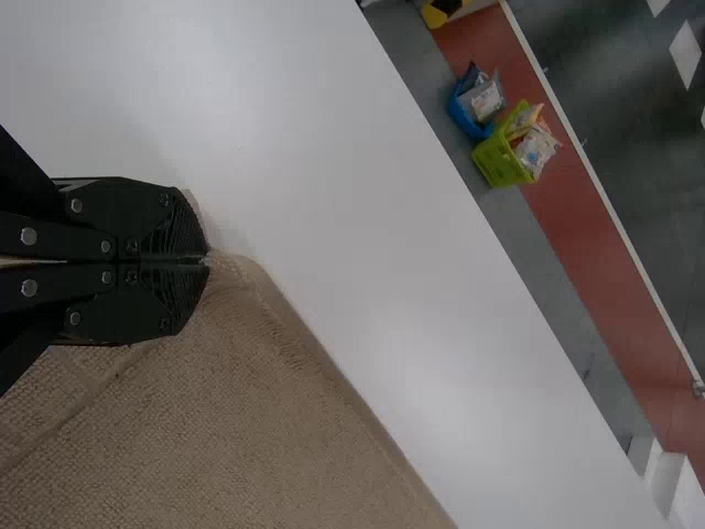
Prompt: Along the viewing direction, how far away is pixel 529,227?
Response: Pixel 529,227 sits about 2.04 m away.

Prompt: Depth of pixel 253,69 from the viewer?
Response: Close to 0.28 m.

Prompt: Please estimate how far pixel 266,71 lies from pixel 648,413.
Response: Close to 2.85 m.

